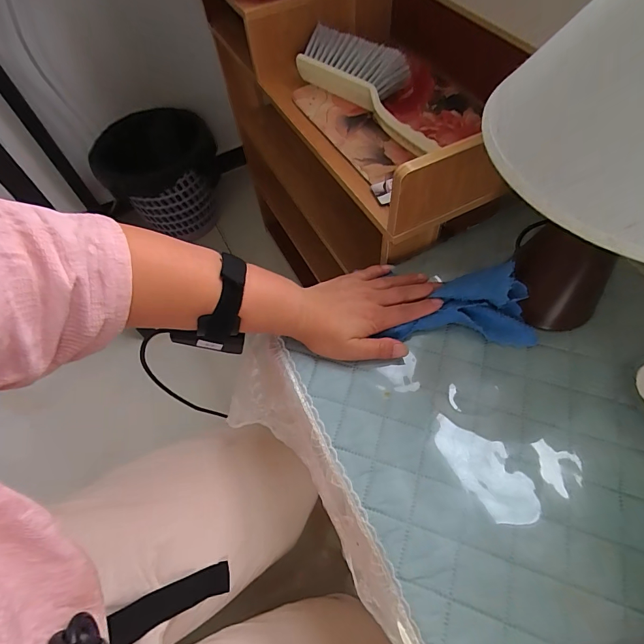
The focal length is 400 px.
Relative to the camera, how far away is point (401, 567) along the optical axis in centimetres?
30.0

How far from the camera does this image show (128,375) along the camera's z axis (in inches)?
39.79

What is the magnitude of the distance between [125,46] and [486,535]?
44.80 inches

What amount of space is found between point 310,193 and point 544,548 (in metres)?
0.766

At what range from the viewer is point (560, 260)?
14.44 inches

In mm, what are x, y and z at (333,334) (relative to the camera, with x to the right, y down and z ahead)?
(11, 11, 367)

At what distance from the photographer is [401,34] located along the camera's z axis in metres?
0.638

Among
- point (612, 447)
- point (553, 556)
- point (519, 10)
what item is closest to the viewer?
point (553, 556)

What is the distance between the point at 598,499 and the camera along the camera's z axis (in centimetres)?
31.5

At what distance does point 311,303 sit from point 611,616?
324 millimetres

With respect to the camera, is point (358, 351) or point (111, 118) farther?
point (111, 118)

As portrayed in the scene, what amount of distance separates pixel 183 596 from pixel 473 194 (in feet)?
1.685

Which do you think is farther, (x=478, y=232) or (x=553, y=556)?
(x=478, y=232)

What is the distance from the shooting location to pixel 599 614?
0.914 feet

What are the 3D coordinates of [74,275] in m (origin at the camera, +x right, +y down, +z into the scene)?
(-0.156, -0.029, 0.250)

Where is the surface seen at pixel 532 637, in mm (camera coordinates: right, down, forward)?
(146, 219, 275)

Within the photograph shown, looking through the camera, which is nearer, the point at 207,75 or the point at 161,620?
the point at 161,620

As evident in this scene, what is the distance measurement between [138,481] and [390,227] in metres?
0.399

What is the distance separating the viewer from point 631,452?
331 millimetres

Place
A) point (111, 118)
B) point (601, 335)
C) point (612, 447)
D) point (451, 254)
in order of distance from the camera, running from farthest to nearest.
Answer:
1. point (111, 118)
2. point (451, 254)
3. point (601, 335)
4. point (612, 447)

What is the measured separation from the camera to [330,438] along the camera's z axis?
0.352m

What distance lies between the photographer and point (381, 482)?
0.330 m

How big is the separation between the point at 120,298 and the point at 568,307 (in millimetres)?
396
